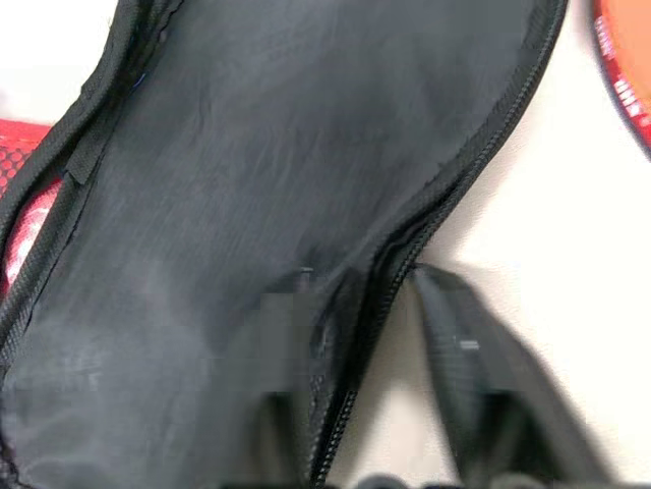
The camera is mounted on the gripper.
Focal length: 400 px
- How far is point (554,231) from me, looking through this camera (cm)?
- 10.4 centimetres
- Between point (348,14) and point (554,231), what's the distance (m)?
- 0.092 metres
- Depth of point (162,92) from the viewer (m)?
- 0.152 metres
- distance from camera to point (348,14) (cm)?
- 12.9 centimetres
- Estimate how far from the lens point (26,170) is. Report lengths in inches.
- 5.8 inches
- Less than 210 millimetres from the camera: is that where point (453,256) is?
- Yes
